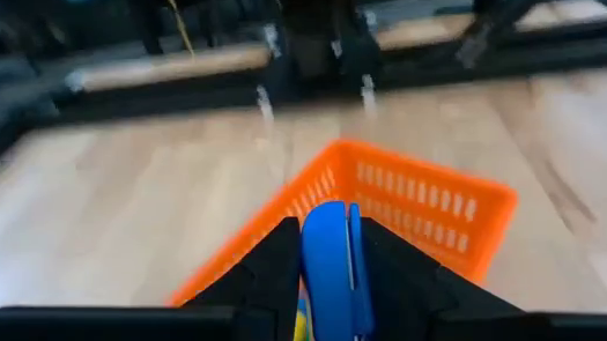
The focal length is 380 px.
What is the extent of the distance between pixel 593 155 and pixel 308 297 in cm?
30.2

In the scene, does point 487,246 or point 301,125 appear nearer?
point 487,246

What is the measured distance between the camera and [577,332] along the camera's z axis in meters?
0.04

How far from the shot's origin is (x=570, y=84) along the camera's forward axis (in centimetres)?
36.7

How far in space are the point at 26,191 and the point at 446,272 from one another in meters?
0.44

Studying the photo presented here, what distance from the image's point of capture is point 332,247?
0.290 ft

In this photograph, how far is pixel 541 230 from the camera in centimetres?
24.4

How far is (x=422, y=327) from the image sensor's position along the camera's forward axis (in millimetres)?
61

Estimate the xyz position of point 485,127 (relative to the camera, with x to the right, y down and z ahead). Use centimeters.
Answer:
(16.1, -3.8, 33.7)

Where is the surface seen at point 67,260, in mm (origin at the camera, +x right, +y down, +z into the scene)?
(-187, 72, 289)

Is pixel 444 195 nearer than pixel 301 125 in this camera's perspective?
Yes

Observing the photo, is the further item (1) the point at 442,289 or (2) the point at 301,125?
(2) the point at 301,125

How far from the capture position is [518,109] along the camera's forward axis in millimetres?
351

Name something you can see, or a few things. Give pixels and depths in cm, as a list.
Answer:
- blue stapler (330, 275): 8.5 cm
- orange basket (444, 207): 22.1 cm

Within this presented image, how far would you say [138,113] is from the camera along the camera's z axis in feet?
1.51

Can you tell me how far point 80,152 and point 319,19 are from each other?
12.09 inches

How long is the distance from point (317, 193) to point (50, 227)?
0.826 ft

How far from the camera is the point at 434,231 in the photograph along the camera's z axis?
23.3 cm
